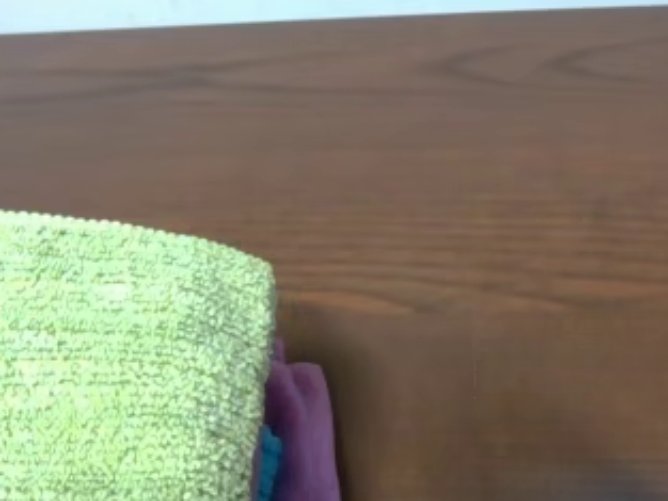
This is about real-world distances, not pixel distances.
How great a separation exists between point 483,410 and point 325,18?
440 mm

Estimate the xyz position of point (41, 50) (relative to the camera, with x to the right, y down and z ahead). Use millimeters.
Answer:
(-240, -167, 639)

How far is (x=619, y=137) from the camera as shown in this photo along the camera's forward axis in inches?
16.13

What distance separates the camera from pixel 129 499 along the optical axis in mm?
169

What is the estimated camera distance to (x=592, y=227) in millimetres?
348

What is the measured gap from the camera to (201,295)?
19.8 cm

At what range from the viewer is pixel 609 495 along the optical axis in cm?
23.3

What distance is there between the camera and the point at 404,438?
269 millimetres

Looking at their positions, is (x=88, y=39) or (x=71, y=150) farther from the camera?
(x=88, y=39)

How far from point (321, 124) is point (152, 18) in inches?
11.22

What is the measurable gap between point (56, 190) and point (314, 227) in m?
0.172

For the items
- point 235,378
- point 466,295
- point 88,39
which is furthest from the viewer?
point 88,39

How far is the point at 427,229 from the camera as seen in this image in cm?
37.0

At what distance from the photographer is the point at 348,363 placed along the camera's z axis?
0.305 meters

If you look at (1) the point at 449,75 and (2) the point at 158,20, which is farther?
(2) the point at 158,20

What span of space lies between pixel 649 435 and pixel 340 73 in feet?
1.196

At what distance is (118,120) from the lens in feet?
1.698

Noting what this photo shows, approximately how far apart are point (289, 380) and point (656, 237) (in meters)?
0.201

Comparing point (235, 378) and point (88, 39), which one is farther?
point (88, 39)

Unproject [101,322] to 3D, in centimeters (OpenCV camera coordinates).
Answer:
(-5.9, 1.9, 19.2)

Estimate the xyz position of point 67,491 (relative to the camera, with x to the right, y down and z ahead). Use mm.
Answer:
(-62, 57, 172)

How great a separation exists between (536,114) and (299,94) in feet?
0.554

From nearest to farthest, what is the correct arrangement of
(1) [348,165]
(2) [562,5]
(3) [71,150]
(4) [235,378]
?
(4) [235,378] < (1) [348,165] < (3) [71,150] < (2) [562,5]
